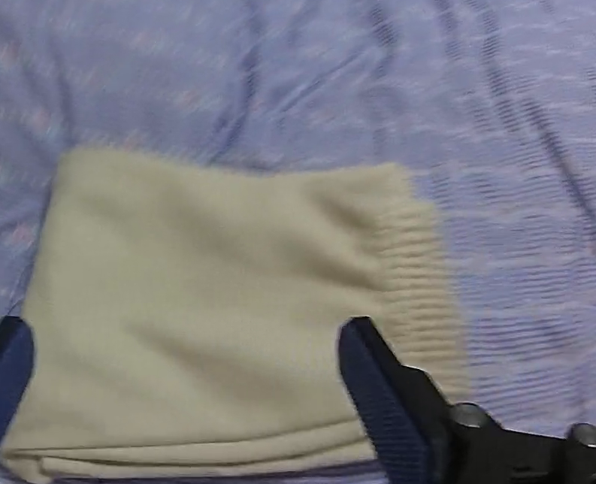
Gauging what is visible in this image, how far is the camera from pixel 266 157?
0.401 metres

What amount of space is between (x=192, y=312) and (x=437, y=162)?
28.3 centimetres

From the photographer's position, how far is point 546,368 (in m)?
0.360

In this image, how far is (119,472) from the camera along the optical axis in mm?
246

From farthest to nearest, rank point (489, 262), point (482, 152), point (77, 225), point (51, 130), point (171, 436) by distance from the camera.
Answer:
point (482, 152) → point (489, 262) → point (51, 130) → point (77, 225) → point (171, 436)

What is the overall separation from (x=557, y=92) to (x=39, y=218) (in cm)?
61.0

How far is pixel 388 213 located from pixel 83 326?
0.713ft

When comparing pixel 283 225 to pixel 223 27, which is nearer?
pixel 283 225

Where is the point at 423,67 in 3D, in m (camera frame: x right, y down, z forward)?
(0.151, -0.191, 0.491)

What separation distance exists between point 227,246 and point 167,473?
0.504ft

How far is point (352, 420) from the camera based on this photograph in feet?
0.945

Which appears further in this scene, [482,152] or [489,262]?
[482,152]

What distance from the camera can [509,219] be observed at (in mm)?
426

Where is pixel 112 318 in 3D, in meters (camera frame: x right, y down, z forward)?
(-0.115, 0.050, 0.274)

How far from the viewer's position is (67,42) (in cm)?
34.9

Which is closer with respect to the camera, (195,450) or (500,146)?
(195,450)

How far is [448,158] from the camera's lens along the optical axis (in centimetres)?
44.6

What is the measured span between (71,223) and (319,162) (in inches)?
8.64

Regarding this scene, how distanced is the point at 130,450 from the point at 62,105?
0.285 metres

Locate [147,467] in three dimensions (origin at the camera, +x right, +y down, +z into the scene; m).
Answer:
(-0.085, 0.142, 0.253)

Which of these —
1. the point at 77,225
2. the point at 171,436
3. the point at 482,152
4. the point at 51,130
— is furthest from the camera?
the point at 482,152

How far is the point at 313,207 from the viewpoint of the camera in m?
0.327

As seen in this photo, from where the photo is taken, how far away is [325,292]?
12.07 inches
